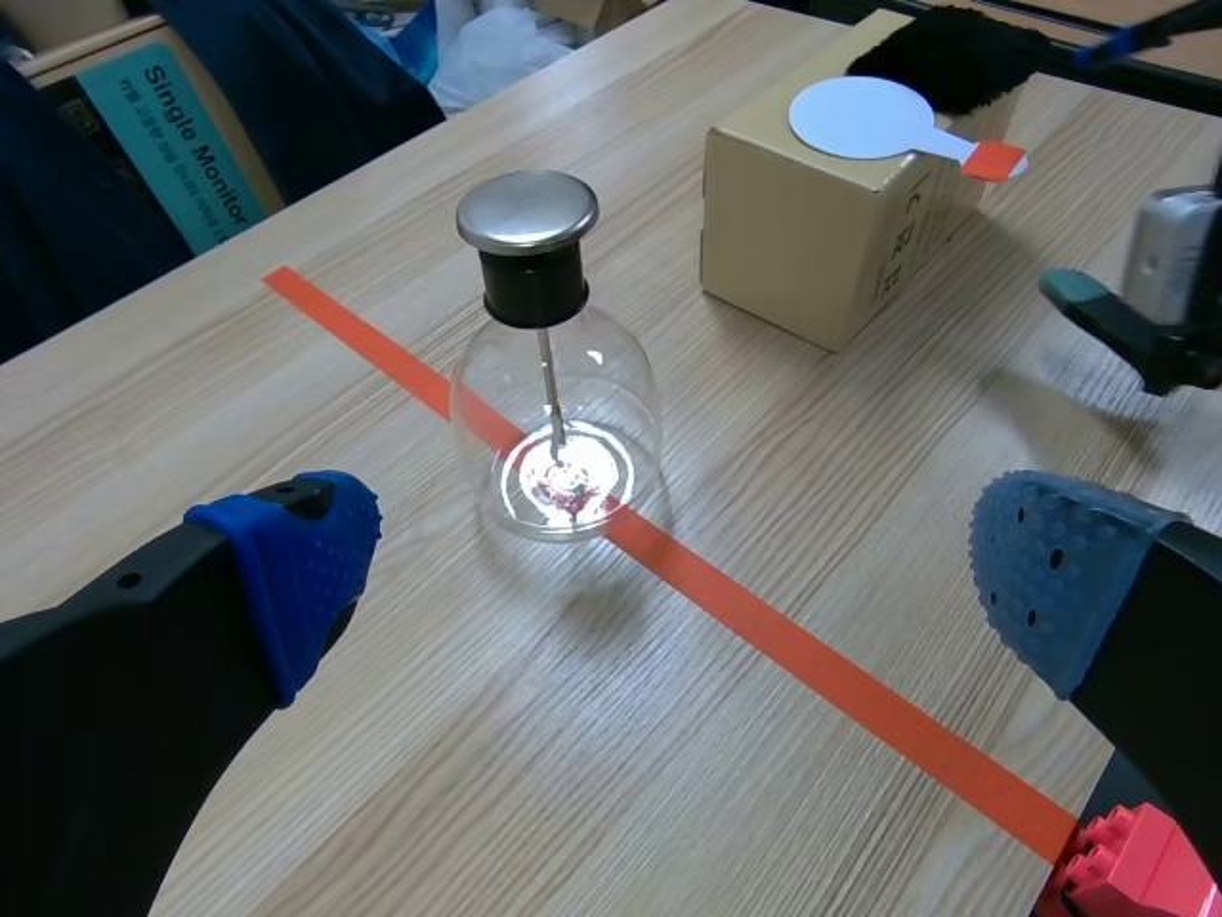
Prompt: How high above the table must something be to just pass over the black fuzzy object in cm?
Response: approximately 11.3 centimeters

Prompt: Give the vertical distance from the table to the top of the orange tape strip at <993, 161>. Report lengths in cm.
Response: approximately 10.6 centimeters

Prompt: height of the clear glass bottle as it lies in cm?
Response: approximately 15.5 centimeters

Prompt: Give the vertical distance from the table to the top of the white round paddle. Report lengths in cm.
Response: approximately 10.6 centimeters

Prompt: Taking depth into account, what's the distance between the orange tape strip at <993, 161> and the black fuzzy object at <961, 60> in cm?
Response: approximately 8.6 centimeters

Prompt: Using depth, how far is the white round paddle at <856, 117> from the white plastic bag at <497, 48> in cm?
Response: approximately 225.4 centimeters

